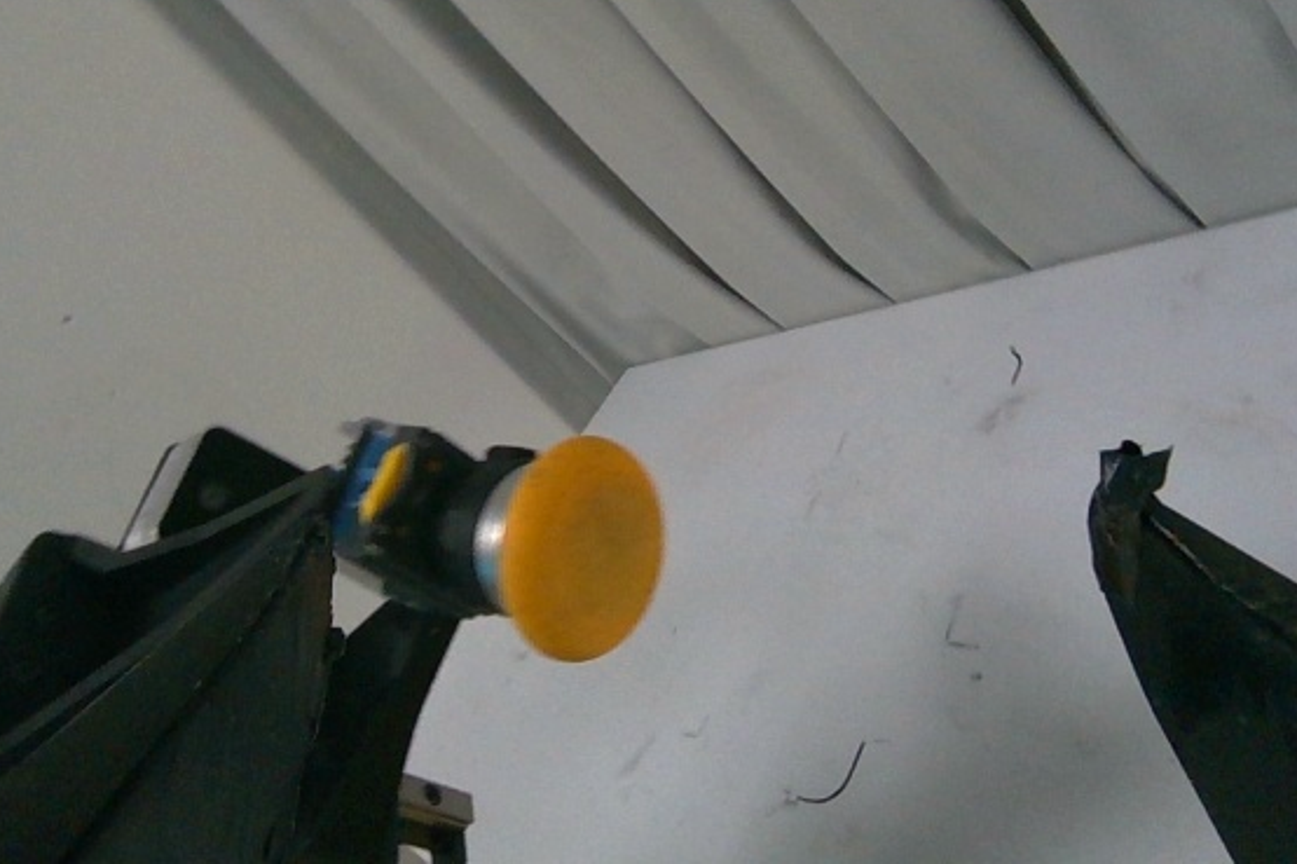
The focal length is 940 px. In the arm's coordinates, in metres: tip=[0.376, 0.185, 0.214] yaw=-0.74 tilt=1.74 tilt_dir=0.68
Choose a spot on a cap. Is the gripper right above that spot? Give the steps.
Cap: at (581, 544)
Spot straight below the gripper: below the picture
Offset right in the picture ≈ -0.033 m
Offset up in the picture ≈ 0.055 m
Picture right, in the arm's axes = (cos(yaw), sin(yaw)) = (cos(-0.74), sin(-0.74)) = (0.738, -0.674)
Picture up, in the arm's axes = (-sin(yaw), cos(yaw)) = (0.674, 0.738)
Move = offset right × picture right + offset up × picture up = -0.033 × (0.738, -0.674) + 0.055 × (0.674, 0.738) = (0.013, 0.063) m
Target = tip + move = (0.376, 0.185) + (0.013, 0.063) = (0.389, 0.248) m
Distance to move = √(0.013² + 0.063²) = 0.064 m
Lined up (within 0.02 m)? 0.064 ≥ 0.02, so no
